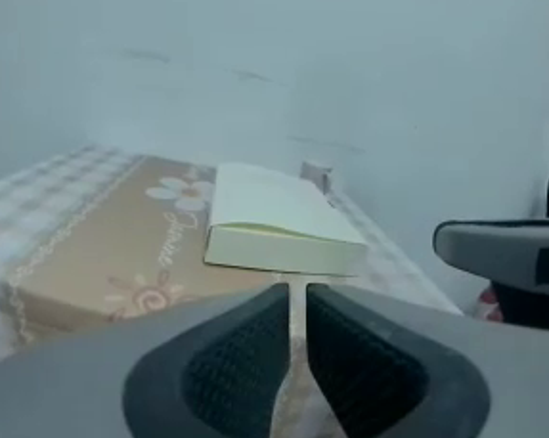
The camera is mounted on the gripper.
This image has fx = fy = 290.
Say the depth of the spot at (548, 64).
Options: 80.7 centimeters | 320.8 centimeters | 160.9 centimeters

80.7 centimeters

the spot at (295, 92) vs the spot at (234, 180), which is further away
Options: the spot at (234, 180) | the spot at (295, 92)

the spot at (295, 92)

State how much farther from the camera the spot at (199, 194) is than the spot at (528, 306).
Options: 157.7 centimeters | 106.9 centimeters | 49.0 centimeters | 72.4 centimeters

49.0 centimeters

